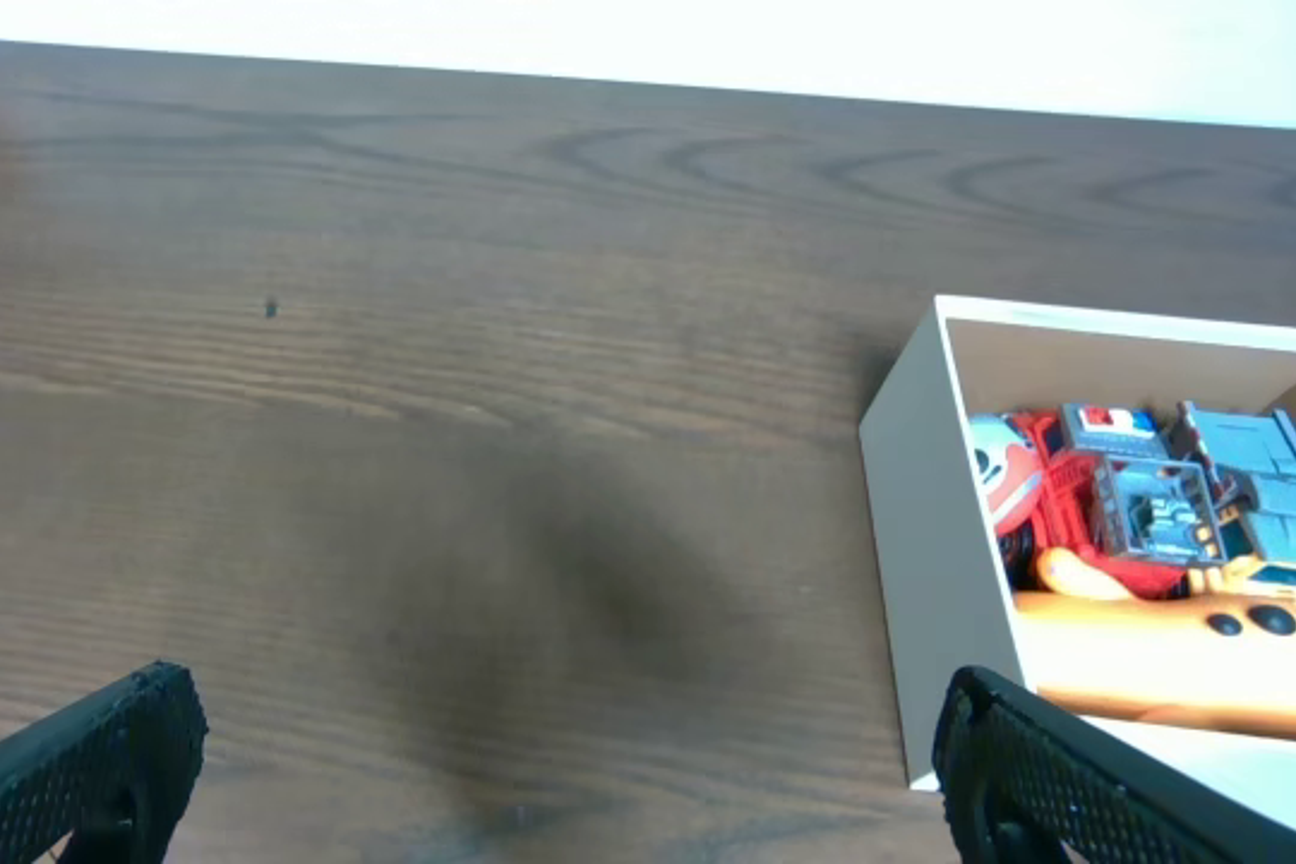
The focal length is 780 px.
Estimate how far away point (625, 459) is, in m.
0.41
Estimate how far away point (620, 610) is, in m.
0.36
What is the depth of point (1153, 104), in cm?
60.0
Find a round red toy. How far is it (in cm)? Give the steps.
Position in the image: (1009, 464)
Endpoints: (991, 416), (1026, 520)
Size in pixels = √((1026 − 991)² + (520 − 416)²) = 110 px
Physical size ≈ 4.8 cm
Distance from the camera = focal length × physical size / size in pixels = 780 × 4.8 / 110 = 34.0 cm
